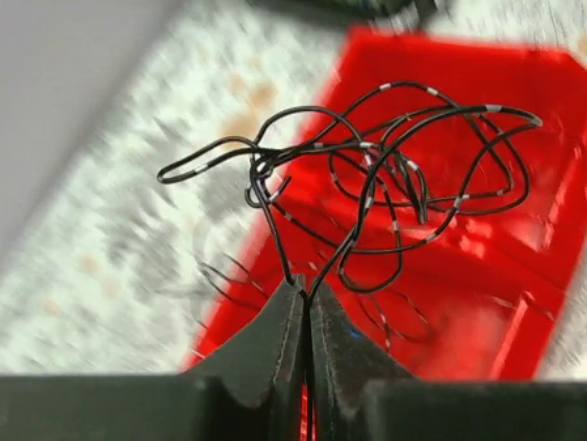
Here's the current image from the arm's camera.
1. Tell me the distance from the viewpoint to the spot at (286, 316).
Approximately 10.9 cm
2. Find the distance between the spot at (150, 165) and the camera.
Approximately 51.2 cm
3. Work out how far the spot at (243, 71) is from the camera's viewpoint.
Approximately 50.4 cm
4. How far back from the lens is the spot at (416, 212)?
Approximately 28.1 cm
